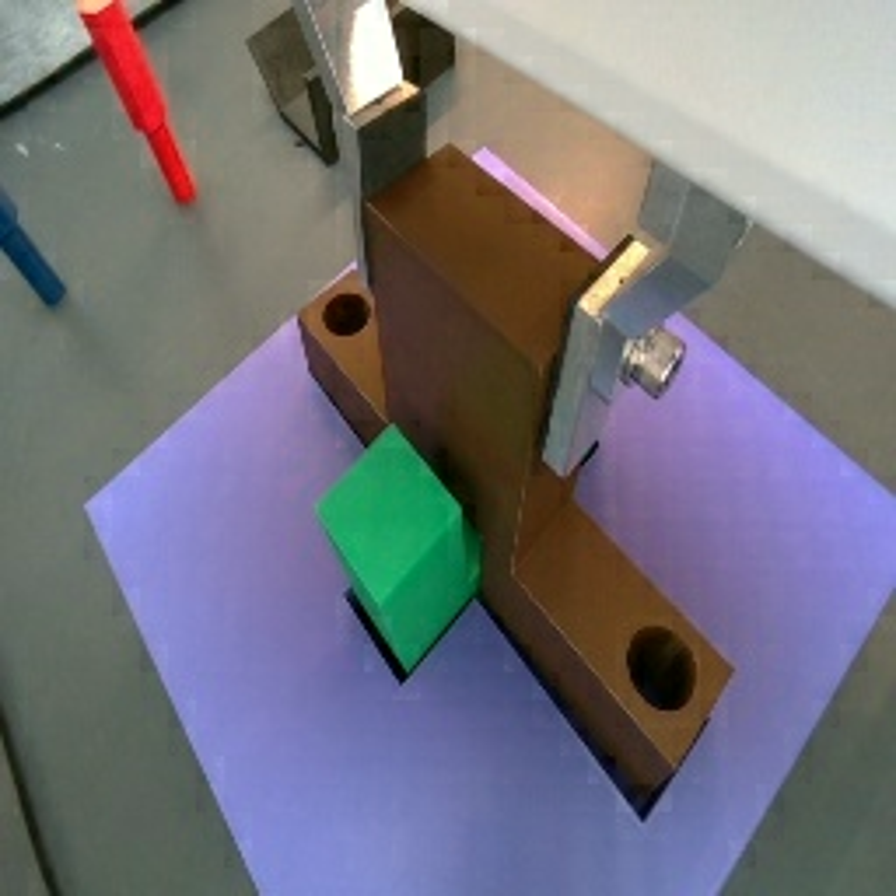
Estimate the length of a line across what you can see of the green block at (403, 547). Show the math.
True size ≈ 6.0 cm
Edge pixels: (351, 473), (454, 619)
Size in the image = √((454 − 351)² + (619 − 473)²) = 179 px
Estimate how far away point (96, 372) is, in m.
0.32
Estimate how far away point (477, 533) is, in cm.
19.0
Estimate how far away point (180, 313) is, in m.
0.34
